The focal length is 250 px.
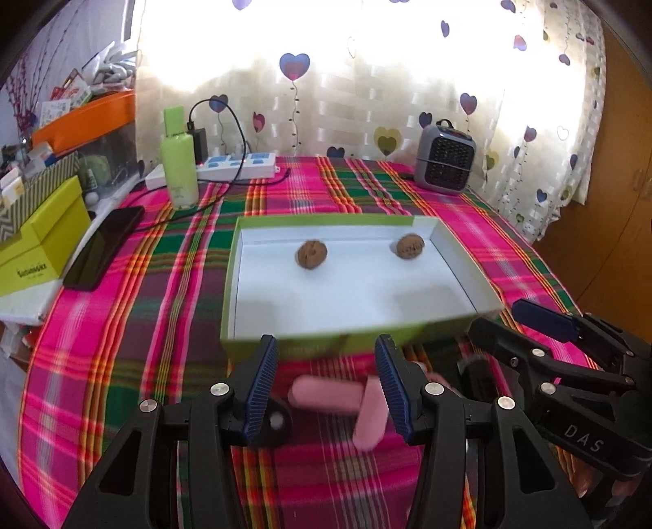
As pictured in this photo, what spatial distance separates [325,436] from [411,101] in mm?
644

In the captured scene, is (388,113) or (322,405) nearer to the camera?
(322,405)

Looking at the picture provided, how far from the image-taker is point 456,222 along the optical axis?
0.364 m

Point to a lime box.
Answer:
(41, 244)

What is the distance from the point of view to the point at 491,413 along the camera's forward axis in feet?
0.201

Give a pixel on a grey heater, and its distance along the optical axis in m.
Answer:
[444, 159], 0.389 m

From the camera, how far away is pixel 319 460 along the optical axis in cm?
13.0

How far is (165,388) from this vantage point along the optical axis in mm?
148

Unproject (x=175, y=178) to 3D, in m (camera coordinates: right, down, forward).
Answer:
(-0.205, -0.135, 0.281)

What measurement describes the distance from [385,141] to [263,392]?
0.612 m

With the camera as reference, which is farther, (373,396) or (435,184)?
(435,184)

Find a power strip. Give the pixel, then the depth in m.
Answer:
(259, 169), 0.391 m

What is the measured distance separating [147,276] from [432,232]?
34.4 centimetres

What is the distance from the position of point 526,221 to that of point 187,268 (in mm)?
1052

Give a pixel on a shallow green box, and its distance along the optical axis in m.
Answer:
[457, 261], 0.259 m

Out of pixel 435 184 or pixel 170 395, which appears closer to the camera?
pixel 170 395

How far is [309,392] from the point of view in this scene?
142mm

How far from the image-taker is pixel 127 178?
0.408 metres

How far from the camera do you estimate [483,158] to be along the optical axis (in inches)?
20.59

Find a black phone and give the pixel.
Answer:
(104, 248)

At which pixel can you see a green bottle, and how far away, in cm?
(179,171), 27.8 cm

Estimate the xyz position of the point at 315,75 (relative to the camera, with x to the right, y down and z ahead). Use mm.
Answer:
(-20, -413, 391)

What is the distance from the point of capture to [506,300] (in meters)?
0.244
